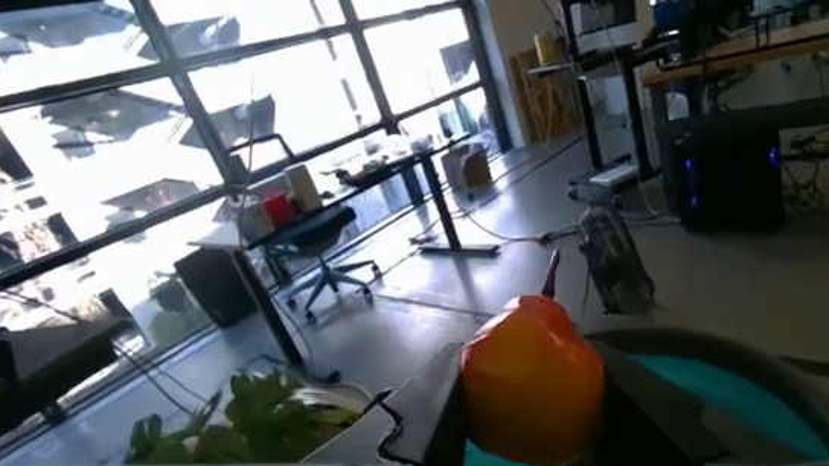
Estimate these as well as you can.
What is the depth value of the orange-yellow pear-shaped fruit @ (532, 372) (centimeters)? About 8.3 cm from the camera.
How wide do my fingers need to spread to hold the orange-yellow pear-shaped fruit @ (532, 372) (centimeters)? I'd say 2.5 cm.
